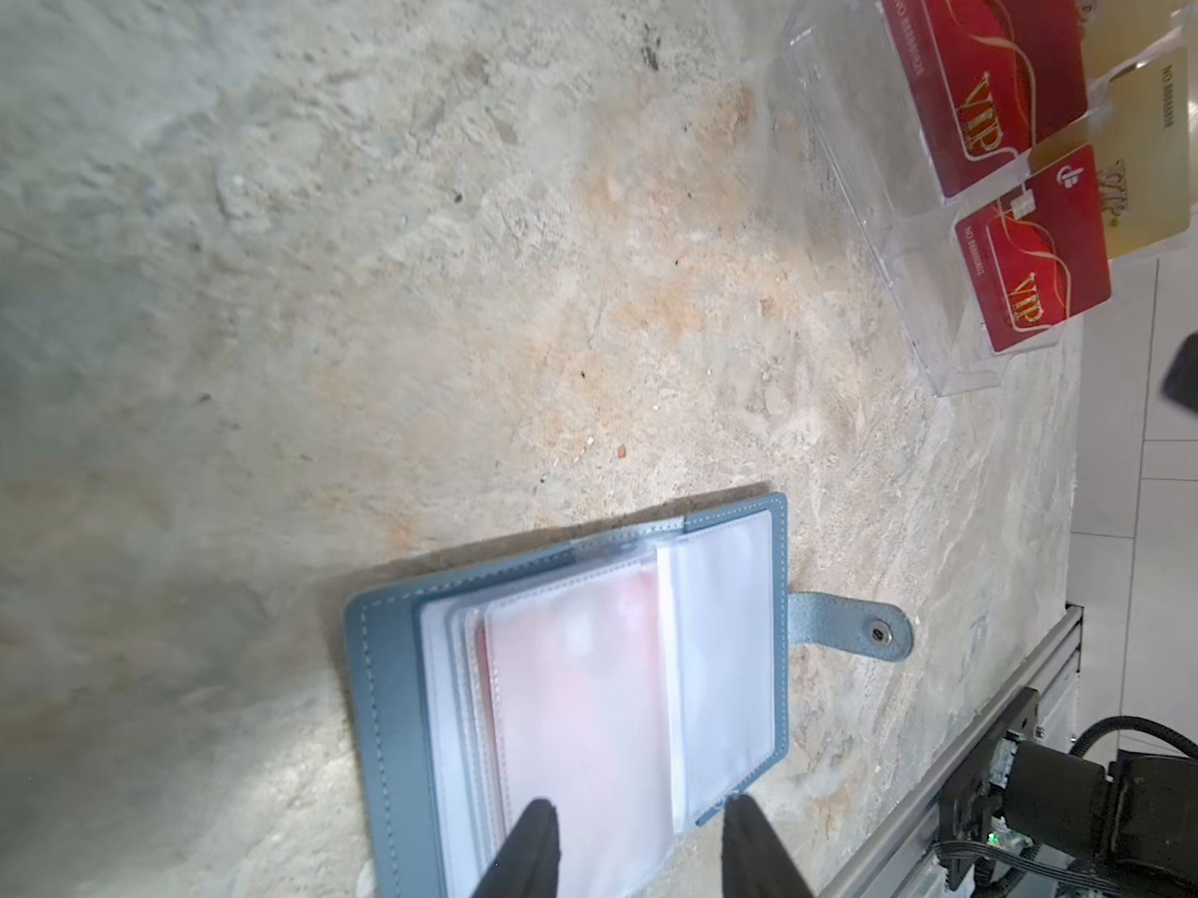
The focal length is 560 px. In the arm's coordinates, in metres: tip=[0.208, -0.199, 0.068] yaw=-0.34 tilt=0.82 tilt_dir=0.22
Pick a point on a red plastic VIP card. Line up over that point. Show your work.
Red plastic VIP card: pixel (986, 38)
Where the gripper would land: (487, 728)
Gap right in the picture ≈ 0.184 m
Gap up in the picture ≈ 0.207 m
Picture right, in the arm's axes = (cos(yaw), sin(yaw)) = (cos(-0.34), sin(-0.34)) = (0.943, -0.333)
Picture up, in the arm's axes = (-sin(yaw), cos(yaw)) = (0.333, 0.943)
Move = gap right × picture right + gap up × picture up = 0.184 × (0.943, -0.333) + 0.207 × (0.333, 0.943) = (0.242, 0.134) m
New position = tip + move = (0.208, -0.199) + (0.242, 0.134) = (0.450, -0.065) m
Length of the move = √(0.242² + 0.134²) = 0.277 m
Already lined up (within 0.02 m)? 0.277 ≥ 0.02, so no
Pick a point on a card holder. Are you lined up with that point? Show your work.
Card holder: pixel (576, 673)
Where the gripper would land: (487, 728)
Gap right in the picture ≈ 0.024 m
Gap up in the picture ≈ 0.007 m
Picture right, in the arm's axes = (cos(yaw), sin(yaw)) = (cos(-0.34), sin(-0.34)) = (0.943, -0.333)
Picture up, in the arm's axes = (-sin(yaw), cos(yaw)) = (0.333, 0.943)
Move = gap right × picture right + gap up × picture up = 0.024 × (0.943, -0.333) + 0.007 × (0.333, 0.943) = (0.025, -0.001) m
New position = tip + move = (0.208, -0.199) + (0.025, -0.001) = (0.233, -0.200) m
Length of the move = √(0.025² + (-0.001)²) = 0.025 m
Lined up (within 0.02 m)? 0.025 ≥ 0.02, so no
